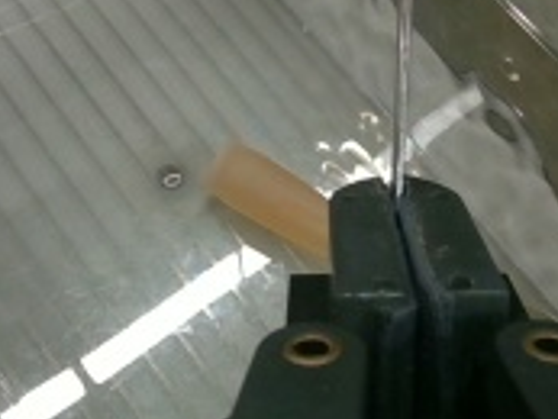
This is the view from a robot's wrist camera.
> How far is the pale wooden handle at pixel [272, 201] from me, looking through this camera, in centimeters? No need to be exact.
21
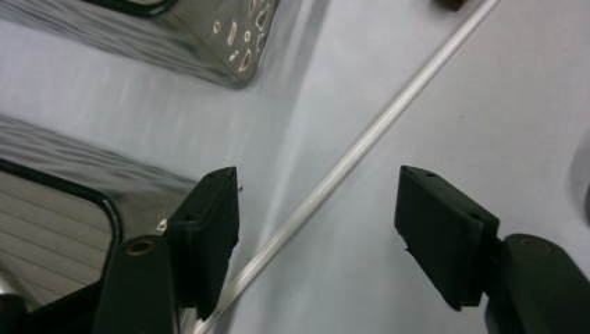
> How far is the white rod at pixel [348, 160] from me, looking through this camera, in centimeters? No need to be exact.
14
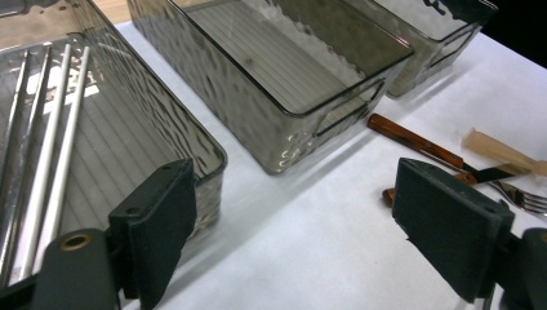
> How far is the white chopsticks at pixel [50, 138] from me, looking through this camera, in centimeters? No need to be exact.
22
